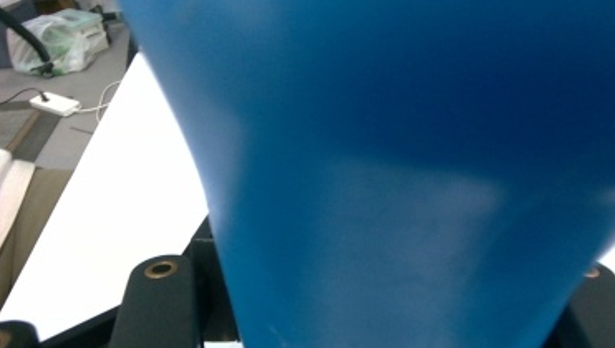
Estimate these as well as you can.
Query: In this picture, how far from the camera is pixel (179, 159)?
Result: 0.259 m
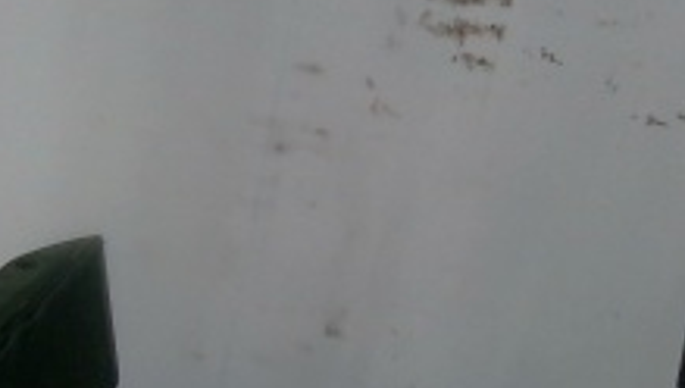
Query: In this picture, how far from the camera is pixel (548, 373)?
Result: 0.264 m
